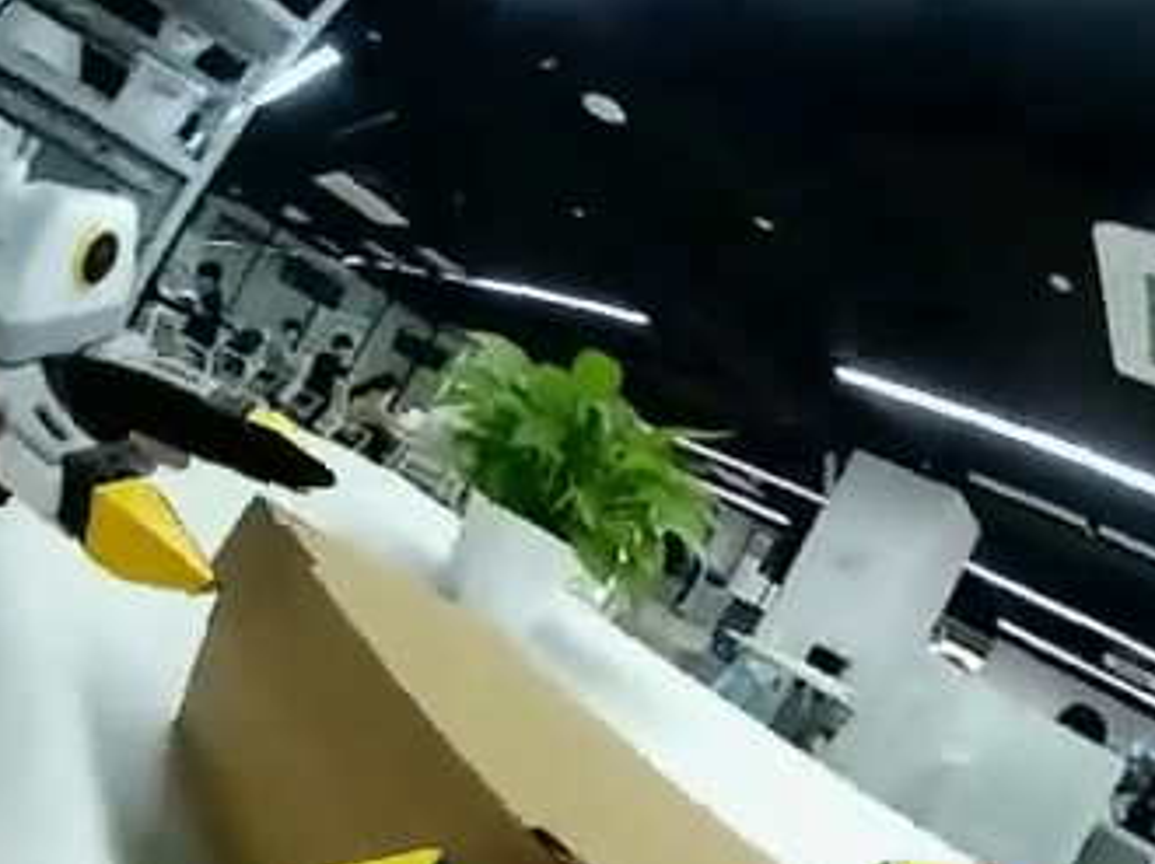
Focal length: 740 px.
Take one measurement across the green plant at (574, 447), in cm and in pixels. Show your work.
Actual size ≈ 37.3 cm
Edge pixels: (458, 361), (703, 543)
Size in pixels = √((703 - 458)² + (543 - 361)²) = 305 px
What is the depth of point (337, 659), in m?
0.198
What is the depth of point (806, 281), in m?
3.802
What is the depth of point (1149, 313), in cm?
208.5
